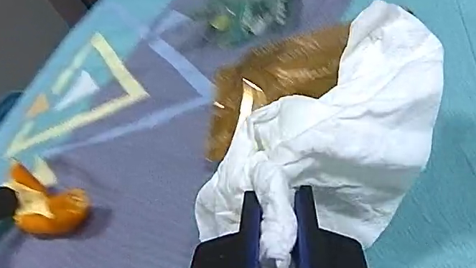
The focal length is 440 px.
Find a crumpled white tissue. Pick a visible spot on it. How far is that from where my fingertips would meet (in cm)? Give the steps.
Where the fingertips would meet: at (276, 215), depth ≈ 12.9 cm
Crumpled white tissue: at (357, 122), depth ≈ 11.7 cm
Ahead = object depth - fingertip depth = 11.7 - 12.9 = -1.2 cm
Right of the fingertips ≈ 2.2 cm
Down from the fingertips ≈ -2.9 cm
Distance = √(ahead² + right² + down²) = √((-1.2)² + 2.2² + (-2.9)²) = 3.8 cm
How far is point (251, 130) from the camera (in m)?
0.132
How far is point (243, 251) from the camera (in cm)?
9.1
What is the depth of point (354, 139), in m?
0.115
